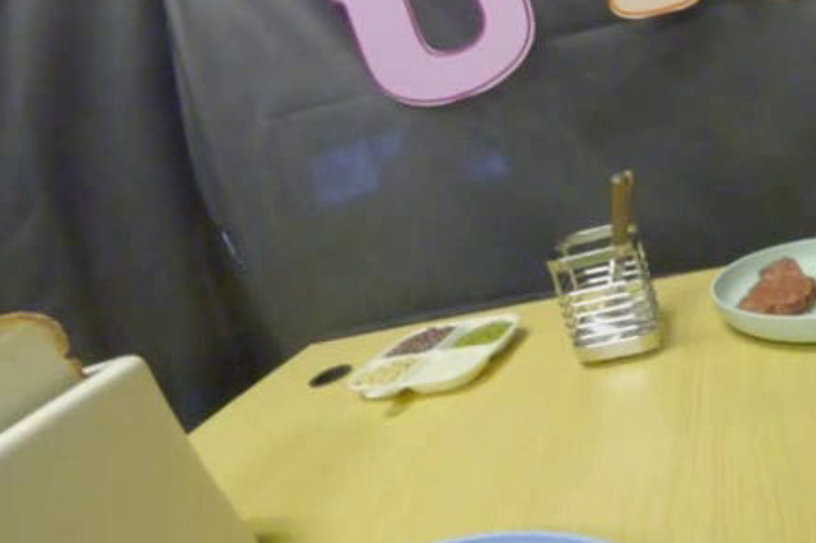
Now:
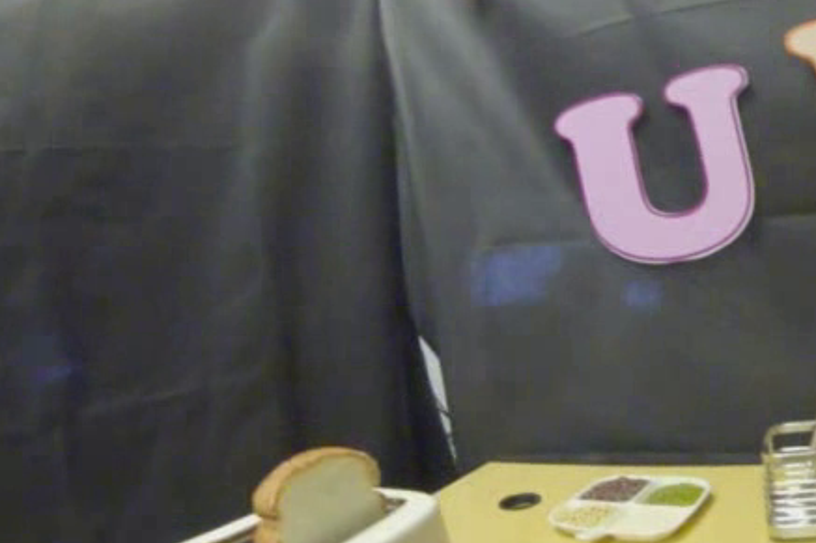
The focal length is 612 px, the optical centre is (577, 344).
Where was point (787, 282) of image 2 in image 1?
[582, 101]
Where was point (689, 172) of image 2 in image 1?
[464, 7]
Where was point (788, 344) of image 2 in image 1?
[595, 164]
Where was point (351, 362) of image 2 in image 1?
[148, 271]
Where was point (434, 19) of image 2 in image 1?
out of view
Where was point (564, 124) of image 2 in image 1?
out of view
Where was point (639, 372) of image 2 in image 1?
[440, 224]
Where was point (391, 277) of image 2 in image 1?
[180, 178]
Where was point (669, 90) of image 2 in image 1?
out of view
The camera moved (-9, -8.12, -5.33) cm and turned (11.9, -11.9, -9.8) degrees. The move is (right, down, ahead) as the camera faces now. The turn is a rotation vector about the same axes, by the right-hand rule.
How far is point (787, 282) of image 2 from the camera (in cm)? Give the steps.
Match in image 1: (582, 101)
Lens distortion: too large to triangulate
Depth: about 82.8 cm
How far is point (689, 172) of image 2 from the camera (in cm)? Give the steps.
Match in image 1: (464, 7)
Lens distortion: too large to triangulate
Depth: about 87.1 cm
